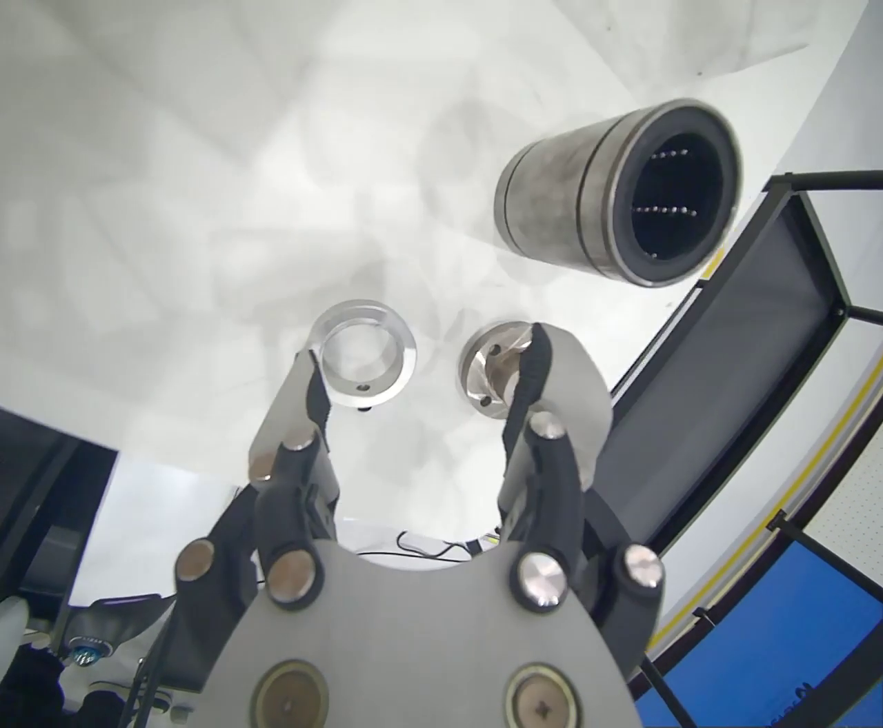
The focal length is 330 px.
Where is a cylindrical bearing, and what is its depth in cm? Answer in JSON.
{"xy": [621, 193], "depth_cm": 8.6}
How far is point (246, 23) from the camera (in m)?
0.104
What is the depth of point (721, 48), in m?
0.144
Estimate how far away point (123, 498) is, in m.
0.404
